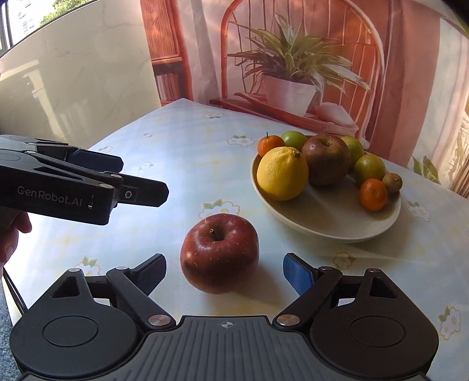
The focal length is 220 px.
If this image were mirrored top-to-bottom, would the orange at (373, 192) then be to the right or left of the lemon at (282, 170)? right
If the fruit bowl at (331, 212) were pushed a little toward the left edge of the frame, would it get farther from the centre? no
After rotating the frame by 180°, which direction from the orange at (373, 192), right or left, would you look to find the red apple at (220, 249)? right
